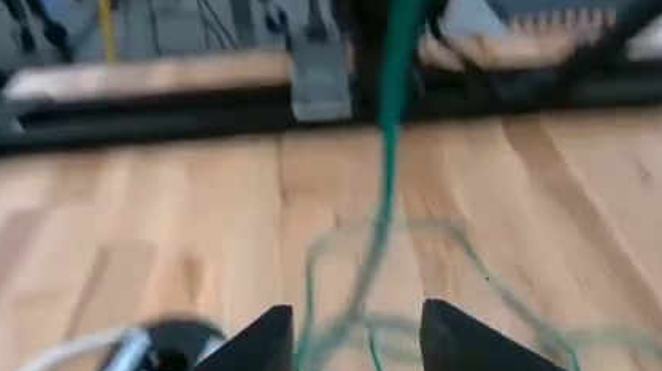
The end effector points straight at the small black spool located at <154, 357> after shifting 3.6 inches left and 3.5 inches down.
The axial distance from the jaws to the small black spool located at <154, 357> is 4.9 inches.
